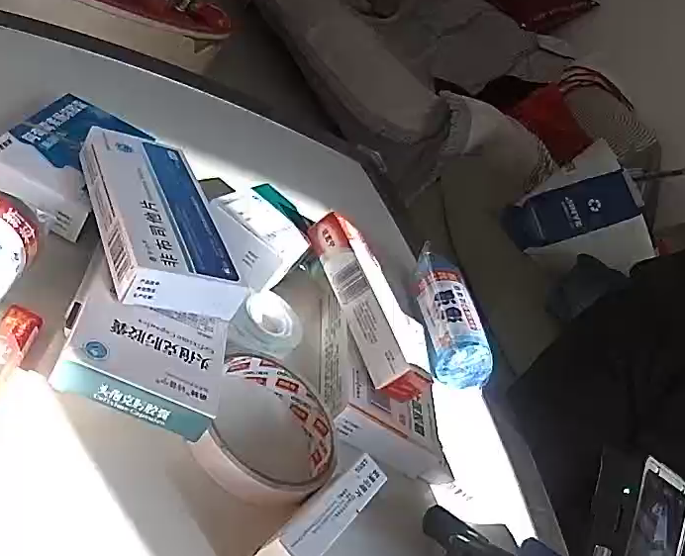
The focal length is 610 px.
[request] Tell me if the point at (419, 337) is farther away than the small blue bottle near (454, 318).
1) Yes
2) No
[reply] 2
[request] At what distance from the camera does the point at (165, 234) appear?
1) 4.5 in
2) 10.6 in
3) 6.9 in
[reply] 2
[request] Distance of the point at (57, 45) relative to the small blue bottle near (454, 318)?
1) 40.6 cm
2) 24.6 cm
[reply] 1
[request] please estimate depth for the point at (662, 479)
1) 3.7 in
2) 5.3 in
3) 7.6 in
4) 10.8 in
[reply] 4
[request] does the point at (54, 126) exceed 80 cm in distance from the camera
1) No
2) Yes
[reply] 1
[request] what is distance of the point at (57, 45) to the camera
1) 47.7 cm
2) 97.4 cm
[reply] 1
